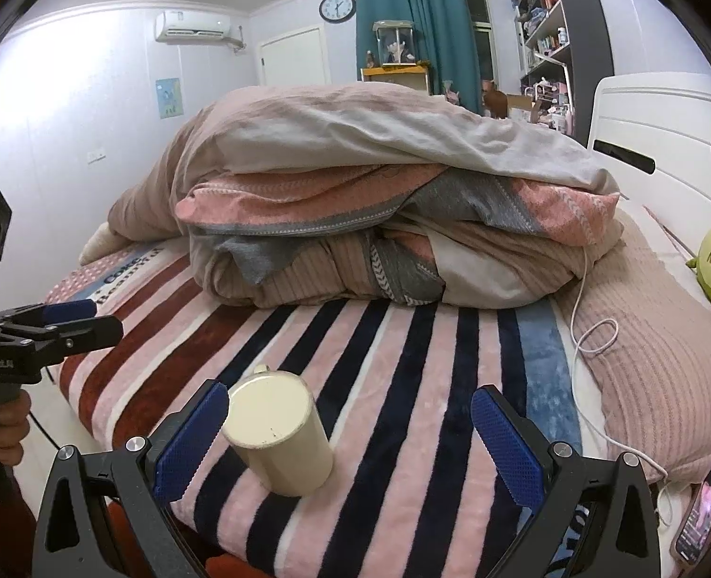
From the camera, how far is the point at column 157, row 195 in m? Roughly 0.616 metres.
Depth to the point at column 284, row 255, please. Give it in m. Roughly 0.418 metres.
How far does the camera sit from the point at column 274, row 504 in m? Roughly 0.200 metres.
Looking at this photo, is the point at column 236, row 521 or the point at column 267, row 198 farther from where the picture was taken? The point at column 267, row 198.
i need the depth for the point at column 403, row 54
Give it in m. Roughly 2.033 metres.
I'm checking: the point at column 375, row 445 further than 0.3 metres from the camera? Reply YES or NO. NO.
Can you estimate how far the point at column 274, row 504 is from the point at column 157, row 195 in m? Roughly 0.761 metres.
